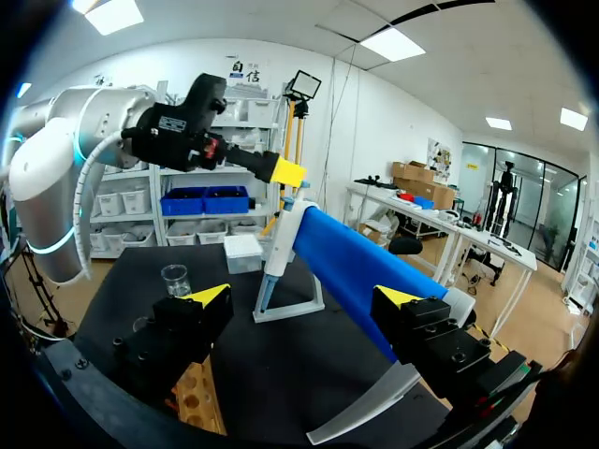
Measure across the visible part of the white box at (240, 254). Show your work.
Real size ≈ 10.3 cm
Endpoints: (226, 255), (262, 253)
Apparent size = √((262 − 226)² + (255 − 253)²) = 36 px
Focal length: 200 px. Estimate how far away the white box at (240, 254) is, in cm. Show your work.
Distance from the camera = focal length × real size / apparent size = 200 × 10.3 / 36 = 57.2 cm
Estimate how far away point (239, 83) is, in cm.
181.3
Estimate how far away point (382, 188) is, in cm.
206.8
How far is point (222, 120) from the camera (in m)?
1.51
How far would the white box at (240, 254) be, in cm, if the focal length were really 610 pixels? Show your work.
Distance from the camera = focal length × real size / apparent size = 610 × 10.3 / 36 = 174.5 cm
